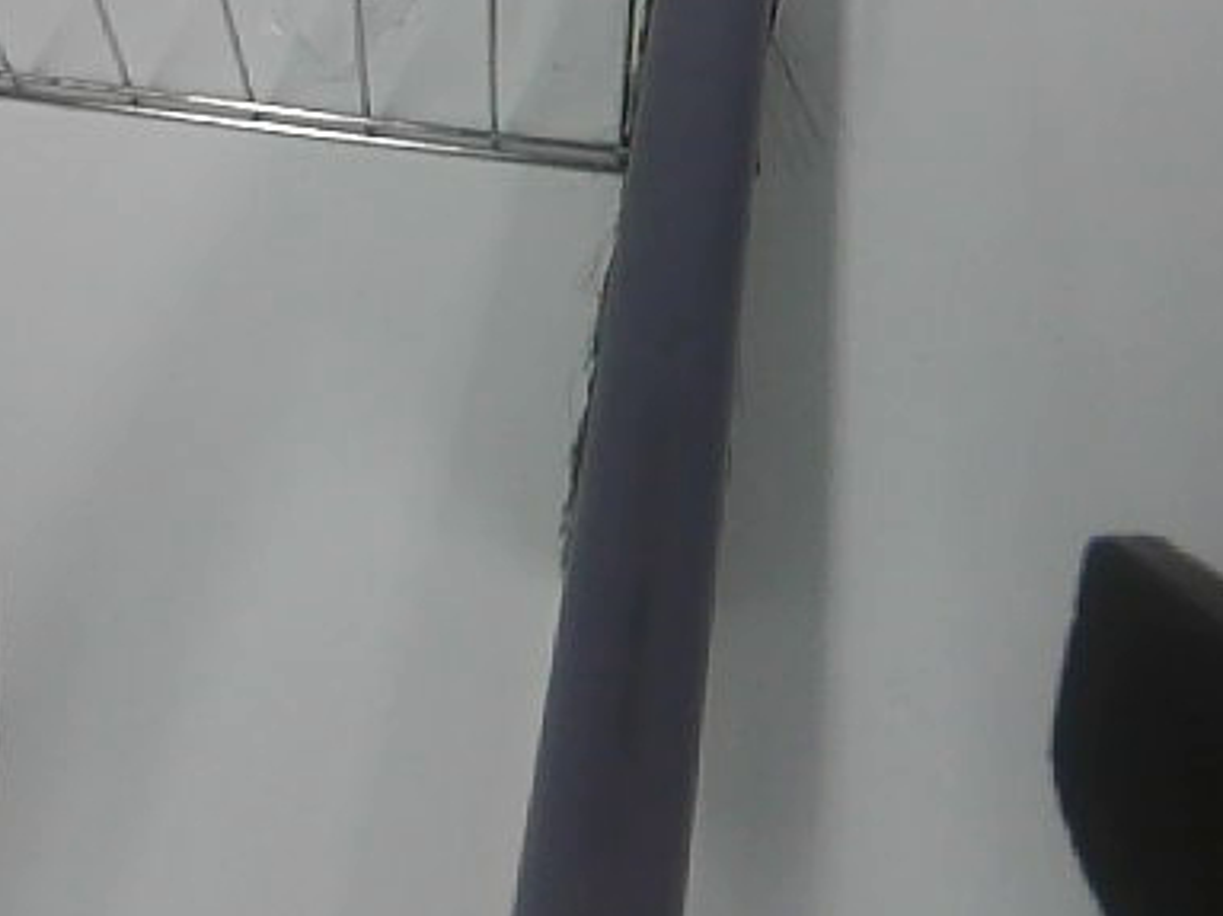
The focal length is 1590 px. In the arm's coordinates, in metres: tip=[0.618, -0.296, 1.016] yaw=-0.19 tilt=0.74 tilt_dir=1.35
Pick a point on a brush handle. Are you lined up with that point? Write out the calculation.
Brush handle: at (656, 416)
Where the gripper would land if lowered vertically: (468, 803)
Offset right in the image ≈ 0.036 m
Offset up in the image ≈ 0.071 m
Image right, in the arm's axes = (cos(yaw), sin(yaw)) = (cos(-0.19), sin(-0.19)) = (0.982, -0.189)
Image up, in the arm's axes = (-sin(yaw), cos(yaw)) = (0.189, 0.982)
Move = offset right * image right + offset up * image up = 0.036 * (0.982, -0.189) + 0.071 * (0.189, 0.982) = (0.049, 0.063) m
Target = tip + move = (0.618, -0.296) + (0.049, 0.063) = (0.667, -0.233) m
Length of the move = sqrt(0.049^2 + 0.063^2) = 0.080 m
Lined up (within 0.02 m)? 0.080 >= 0.02, so no
